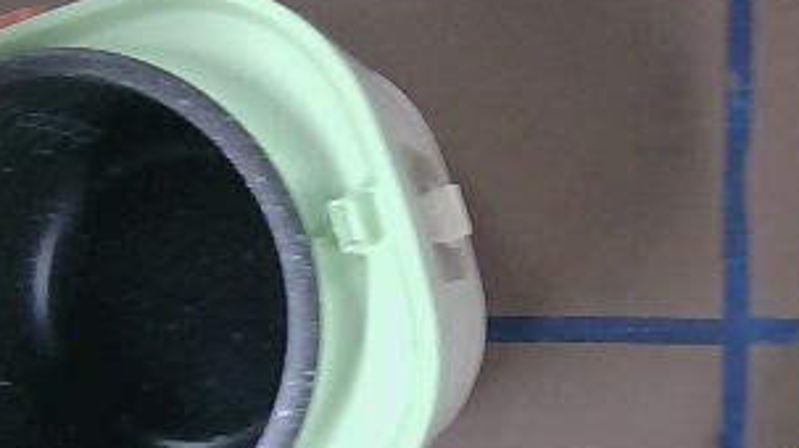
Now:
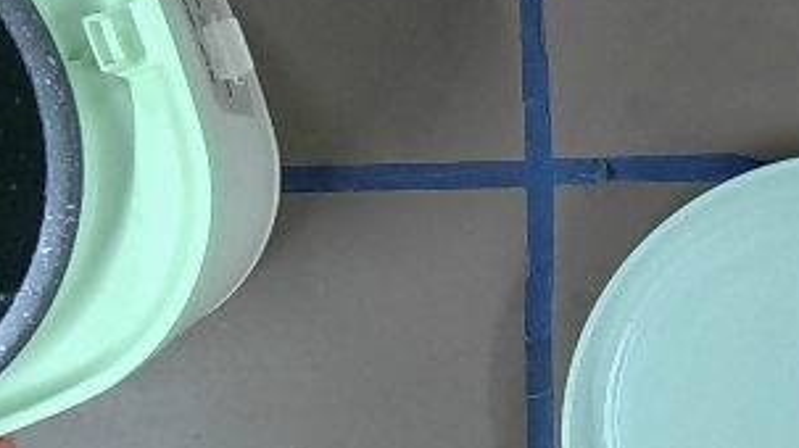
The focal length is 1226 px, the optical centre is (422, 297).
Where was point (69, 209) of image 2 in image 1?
[308, 375]
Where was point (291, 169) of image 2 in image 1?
[493, 320]
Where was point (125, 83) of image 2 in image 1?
[363, 258]
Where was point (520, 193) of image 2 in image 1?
[717, 351]
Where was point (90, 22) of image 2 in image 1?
[336, 205]
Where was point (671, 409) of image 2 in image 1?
out of view
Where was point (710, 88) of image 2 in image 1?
out of view
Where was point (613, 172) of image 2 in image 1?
out of view
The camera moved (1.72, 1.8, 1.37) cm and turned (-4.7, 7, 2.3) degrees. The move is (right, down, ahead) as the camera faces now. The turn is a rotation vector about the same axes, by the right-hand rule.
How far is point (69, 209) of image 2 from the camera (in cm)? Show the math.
Same point in image 1: (308, 375)
Lens distortion: small
Without the rotation = (308, 375) rotated by (4.7, -7, -2.3) degrees = (156, 282)
Disparity in x = 156 - 69 = 87 px
Pixels from centre = 156 - 422 = -266 px
Depth = (focal length * move right - pixels from centre * move ahead) / disparity = (1226 * 1.72 - (-266) * 1.37) / 87 = (2108.72 - (-364.42)) / 87 = 2473.14 / 87 = 28.4 cm
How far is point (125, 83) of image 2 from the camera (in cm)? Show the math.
Same point in image 1: (363, 258)
Lens distortion: small
Without the rotation = (363, 258) rotated by (4.7, -7, -2.3) degrees = (207, 161)
Disparity in x = 207 - 125 = 82 px
Pixels from centre = 207 - 422 = -215 px
Depth = (focal length * move right - pixels from centre * move ahead) / disparity = (1226 * 1.72 - (-215) * 1.37) / 82 = (2108.72 - (-294.55)) / 82 = 2403.27 / 82 = 29.3 cm
